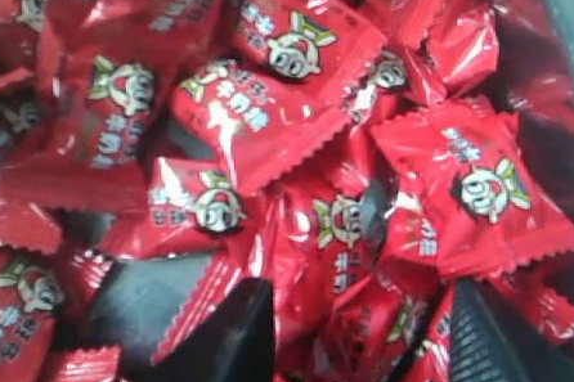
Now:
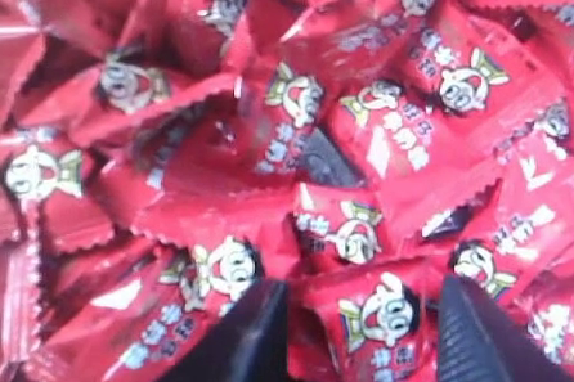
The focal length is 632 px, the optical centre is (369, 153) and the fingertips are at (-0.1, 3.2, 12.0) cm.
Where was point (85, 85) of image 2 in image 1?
out of view
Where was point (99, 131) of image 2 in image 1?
out of view
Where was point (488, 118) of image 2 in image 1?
[327, 80]
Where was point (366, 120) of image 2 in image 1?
[202, 95]
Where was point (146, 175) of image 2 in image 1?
out of view
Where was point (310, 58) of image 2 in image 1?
[126, 45]
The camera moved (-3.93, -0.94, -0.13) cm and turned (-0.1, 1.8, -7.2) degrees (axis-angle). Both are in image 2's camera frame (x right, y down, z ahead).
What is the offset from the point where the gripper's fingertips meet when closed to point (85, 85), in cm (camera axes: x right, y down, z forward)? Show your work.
Same point in image 1: out of view, so can't triangulate
Estimated depth ≈ 11.7 cm
Right of the camera = (x - centre x) * depth / focal length = (85 - 369) * 11.7 / 632 = -5.3 cm
Down from the camera = (y - centre y) * depth / focal length = (85 - 153) * 11.7 / 632 = -1.3 cm
Offset = (right, down, depth) - fingertips = (-5.3, -1.3, 11.7) - (-0.1, 3.2, 12.0) = (-5.2, -4.5, -0.3) cm
Between the fingers? no
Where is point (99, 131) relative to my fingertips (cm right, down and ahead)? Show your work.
Same point in image 1: out of view, so can't triangulate
Estimated depth ≈ 11.3 cm
Right of the camera = (x - centre x) * depth / focal length = (99 - 369) * 11.3 / 632 = -4.8 cm
Down from the camera = (y - centre y) * depth / focal length = (131 - 153) * 11.3 / 632 = -0.4 cm
Offset = (right, down, depth) - fingertips = (-4.8, -0.4, 11.3) - (-0.1, 3.2, 12.0) = (-4.7, -3.6, -0.7) cm
Between the fingers? no
